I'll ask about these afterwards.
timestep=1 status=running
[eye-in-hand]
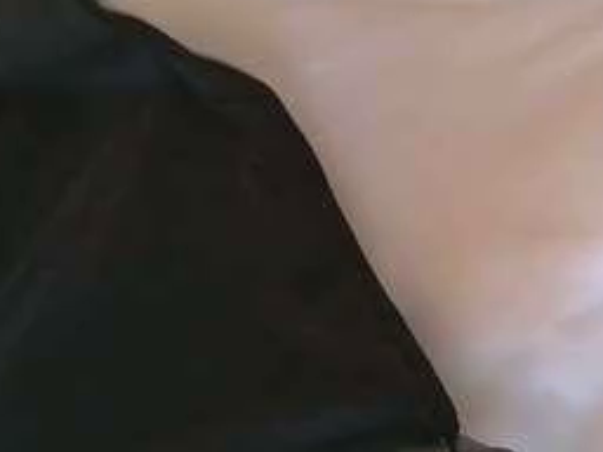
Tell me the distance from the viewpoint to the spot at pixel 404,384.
The camera is 243 millimetres from the spot at pixel 404,384.

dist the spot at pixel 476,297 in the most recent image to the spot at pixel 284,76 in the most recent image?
Around 134 millimetres.

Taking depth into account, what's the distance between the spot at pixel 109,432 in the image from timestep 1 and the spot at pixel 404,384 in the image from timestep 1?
My estimate is 93 millimetres.

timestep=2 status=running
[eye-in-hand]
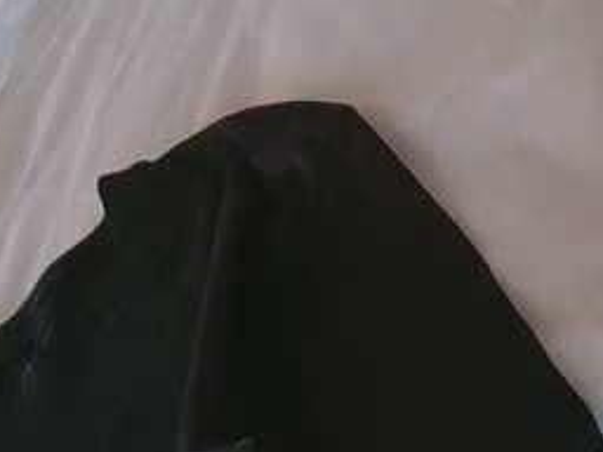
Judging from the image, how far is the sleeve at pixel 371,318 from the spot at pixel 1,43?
Straight line: 958 millimetres.

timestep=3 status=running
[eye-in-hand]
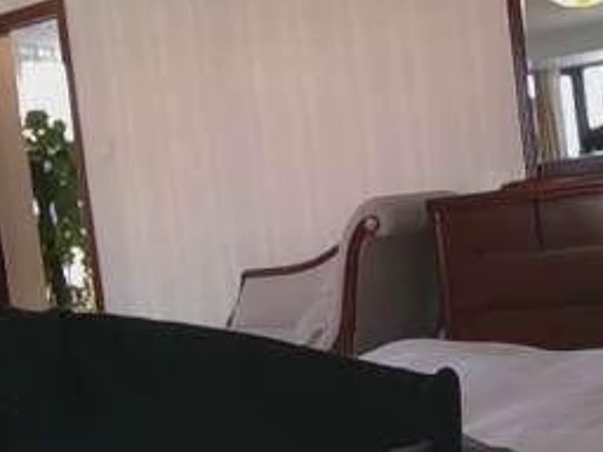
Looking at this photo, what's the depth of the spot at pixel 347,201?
Somewhere near 3959 millimetres.

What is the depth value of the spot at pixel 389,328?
3322 millimetres.

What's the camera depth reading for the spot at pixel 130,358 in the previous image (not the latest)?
The camera is 420 millimetres from the spot at pixel 130,358 in the previous image (not the latest).

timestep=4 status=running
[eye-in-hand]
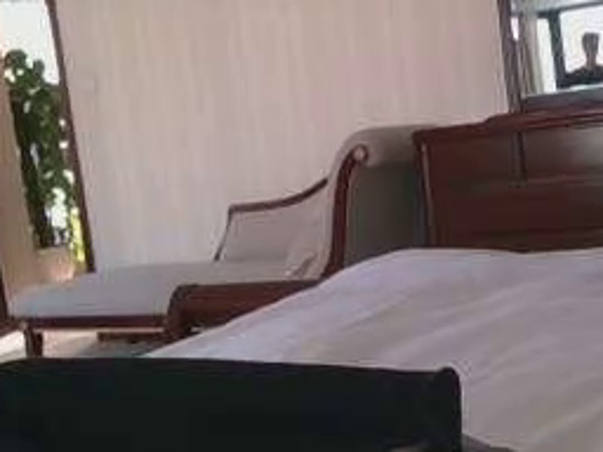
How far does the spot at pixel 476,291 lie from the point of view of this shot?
Somewhere near 1213 millimetres.

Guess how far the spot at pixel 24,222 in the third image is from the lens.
5592 millimetres, roughly.

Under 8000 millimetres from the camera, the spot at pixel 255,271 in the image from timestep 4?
Yes

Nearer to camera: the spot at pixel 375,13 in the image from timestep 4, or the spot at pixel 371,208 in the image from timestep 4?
Pretty sure it's the spot at pixel 371,208 in the image from timestep 4.

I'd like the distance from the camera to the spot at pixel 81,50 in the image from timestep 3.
Approximately 4777 millimetres.

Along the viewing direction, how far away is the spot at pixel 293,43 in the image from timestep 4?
The depth is 4123 millimetres.

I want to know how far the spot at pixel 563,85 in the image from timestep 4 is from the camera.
The spot at pixel 563,85 in the image from timestep 4 sits about 3468 millimetres away.

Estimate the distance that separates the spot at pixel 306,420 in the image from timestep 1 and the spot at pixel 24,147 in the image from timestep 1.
193 millimetres

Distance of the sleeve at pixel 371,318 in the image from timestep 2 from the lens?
Approximately 305 millimetres.

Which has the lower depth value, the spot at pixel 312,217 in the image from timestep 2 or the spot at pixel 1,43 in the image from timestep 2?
The closer one is the spot at pixel 312,217 in the image from timestep 2.

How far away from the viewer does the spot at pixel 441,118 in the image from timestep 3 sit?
Estimated at 3701 millimetres.

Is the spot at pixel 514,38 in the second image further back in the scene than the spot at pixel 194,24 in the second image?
No

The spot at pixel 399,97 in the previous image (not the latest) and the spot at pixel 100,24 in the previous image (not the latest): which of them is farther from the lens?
It would be the spot at pixel 100,24 in the previous image (not the latest).

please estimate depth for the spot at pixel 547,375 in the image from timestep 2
The depth is 238 millimetres.

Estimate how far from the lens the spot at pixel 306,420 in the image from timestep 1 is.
250 millimetres, roughly.

